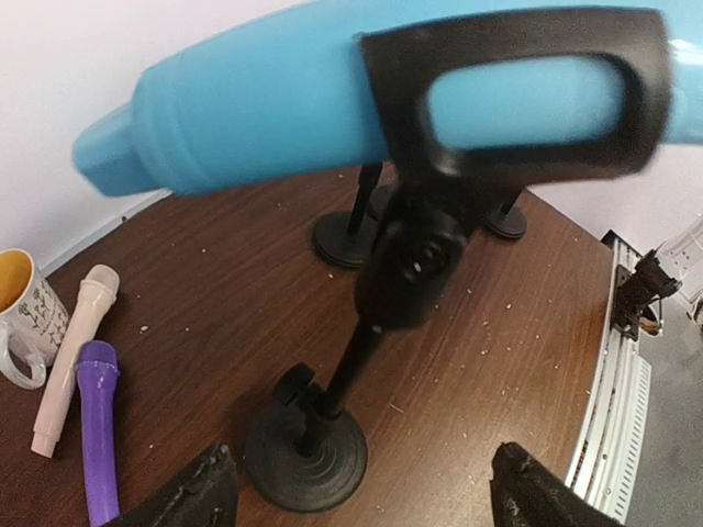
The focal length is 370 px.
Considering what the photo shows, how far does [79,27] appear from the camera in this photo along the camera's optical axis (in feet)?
0.882

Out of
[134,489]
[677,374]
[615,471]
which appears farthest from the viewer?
[677,374]

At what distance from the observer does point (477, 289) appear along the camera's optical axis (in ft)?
1.779

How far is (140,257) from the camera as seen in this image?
1.463ft

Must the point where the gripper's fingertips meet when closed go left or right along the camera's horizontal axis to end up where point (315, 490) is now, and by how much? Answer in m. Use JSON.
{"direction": "left", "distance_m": 0.040}

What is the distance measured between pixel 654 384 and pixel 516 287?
328 mm

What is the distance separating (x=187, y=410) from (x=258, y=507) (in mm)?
126

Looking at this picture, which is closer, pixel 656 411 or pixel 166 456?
pixel 166 456

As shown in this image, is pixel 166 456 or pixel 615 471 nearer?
pixel 166 456

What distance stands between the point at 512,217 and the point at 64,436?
76.7 cm

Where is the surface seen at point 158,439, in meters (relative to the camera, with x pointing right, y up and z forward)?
(-0.208, -0.170, 0.316)

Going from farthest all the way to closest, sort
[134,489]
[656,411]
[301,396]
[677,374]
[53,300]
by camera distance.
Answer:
1. [677,374]
2. [656,411]
3. [53,300]
4. [134,489]
5. [301,396]

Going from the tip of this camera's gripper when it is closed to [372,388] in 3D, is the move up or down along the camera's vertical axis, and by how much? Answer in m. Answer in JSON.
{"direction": "down", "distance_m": 0.077}

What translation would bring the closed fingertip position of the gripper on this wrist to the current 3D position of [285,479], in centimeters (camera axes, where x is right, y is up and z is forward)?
(-6.6, -12.2, 18.5)

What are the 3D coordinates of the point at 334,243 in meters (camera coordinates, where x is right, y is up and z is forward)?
(-0.037, 0.043, 0.513)

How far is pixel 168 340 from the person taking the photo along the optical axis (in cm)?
38.5

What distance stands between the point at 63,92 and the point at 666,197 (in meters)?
1.098

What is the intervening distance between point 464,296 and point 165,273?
0.418 metres

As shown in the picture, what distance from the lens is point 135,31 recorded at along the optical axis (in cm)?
33.4

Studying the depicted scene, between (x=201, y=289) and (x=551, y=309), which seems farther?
(x=551, y=309)

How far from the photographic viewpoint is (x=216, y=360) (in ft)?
1.271

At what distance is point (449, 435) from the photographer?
15.35 inches

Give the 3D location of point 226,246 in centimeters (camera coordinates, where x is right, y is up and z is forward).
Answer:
(-18.6, 3.9, 49.0)

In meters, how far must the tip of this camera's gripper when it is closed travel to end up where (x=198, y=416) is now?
0.318

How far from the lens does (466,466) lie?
369 millimetres

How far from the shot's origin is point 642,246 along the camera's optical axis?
0.737 meters

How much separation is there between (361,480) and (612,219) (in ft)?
2.665
